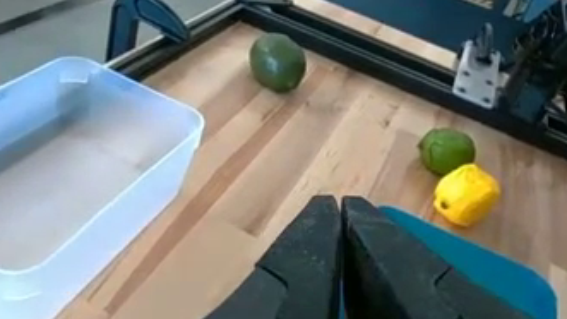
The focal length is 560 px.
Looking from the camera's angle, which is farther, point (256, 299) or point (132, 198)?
point (132, 198)

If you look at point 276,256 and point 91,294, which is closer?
point 276,256

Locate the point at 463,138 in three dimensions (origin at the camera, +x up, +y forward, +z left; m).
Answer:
(0.021, 0.531, -0.173)

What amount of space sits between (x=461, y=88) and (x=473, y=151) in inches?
6.24

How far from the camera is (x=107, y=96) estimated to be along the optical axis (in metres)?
0.433

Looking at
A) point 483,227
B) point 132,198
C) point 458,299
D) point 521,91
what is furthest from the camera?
point 521,91

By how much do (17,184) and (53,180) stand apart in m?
0.024

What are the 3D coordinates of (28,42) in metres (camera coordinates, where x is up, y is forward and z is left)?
(0.471, 2.210, 1.024)

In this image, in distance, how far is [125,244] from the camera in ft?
1.231

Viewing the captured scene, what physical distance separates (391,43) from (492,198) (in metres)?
0.345

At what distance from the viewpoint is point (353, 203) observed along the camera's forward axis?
0.103 m

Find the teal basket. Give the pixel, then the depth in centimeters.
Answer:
(516, 287), 36.0 centimeters

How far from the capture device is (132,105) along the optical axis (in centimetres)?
42.7

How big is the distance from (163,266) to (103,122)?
5.50 inches

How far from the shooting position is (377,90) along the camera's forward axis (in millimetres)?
652

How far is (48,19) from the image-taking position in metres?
2.382

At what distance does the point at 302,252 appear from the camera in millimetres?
79

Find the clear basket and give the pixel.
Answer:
(23, 192)

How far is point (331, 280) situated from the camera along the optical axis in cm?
7.0
